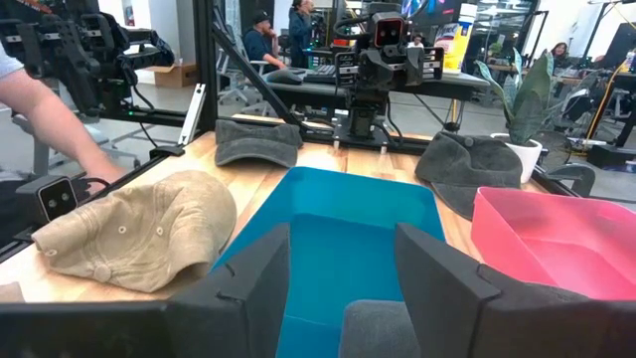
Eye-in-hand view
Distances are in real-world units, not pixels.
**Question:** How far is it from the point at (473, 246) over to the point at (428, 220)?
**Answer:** Approx. 4 inches.

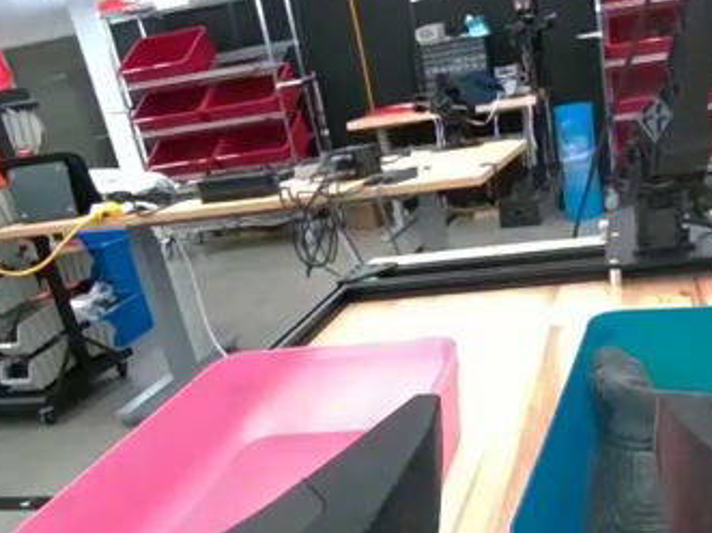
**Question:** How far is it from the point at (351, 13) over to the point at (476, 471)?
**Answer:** Approx. 172 inches.

